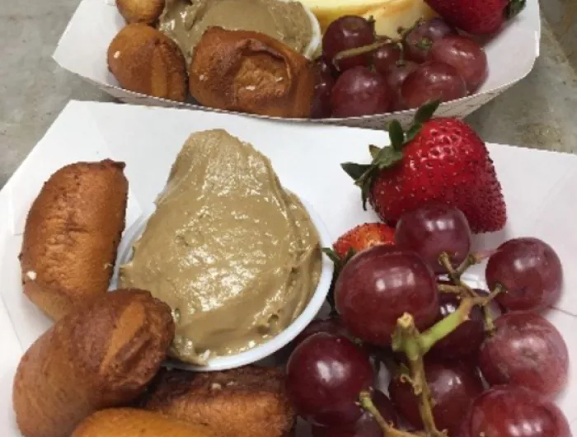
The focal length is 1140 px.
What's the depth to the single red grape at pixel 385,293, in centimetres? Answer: ~26.5 centimetres.
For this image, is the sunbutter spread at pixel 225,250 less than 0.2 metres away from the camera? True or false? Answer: False.
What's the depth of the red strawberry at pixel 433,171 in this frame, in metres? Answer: ~0.302 metres.
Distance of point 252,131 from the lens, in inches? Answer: ~13.7 inches.
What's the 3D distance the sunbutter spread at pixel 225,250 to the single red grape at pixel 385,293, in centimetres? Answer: ~5.0 centimetres.
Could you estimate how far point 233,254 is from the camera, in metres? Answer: ~0.296 metres.
